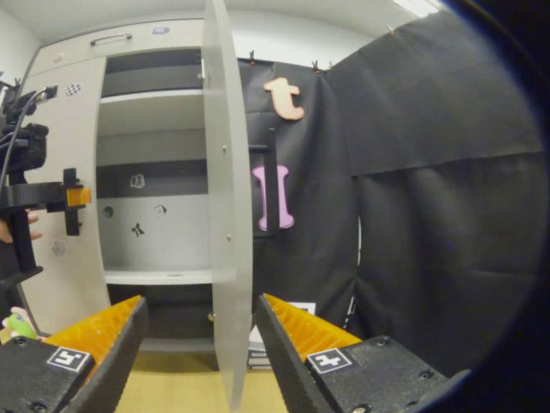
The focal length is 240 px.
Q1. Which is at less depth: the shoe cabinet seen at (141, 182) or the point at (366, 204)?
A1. shoe cabinet seen at (141, 182)

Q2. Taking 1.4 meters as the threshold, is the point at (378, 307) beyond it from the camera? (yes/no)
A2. No

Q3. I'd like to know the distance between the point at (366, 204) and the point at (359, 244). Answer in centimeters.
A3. 23.7

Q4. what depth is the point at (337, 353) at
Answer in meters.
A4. 0.076

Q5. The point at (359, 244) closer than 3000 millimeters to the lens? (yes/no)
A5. Yes

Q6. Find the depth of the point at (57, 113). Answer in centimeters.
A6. 30.2

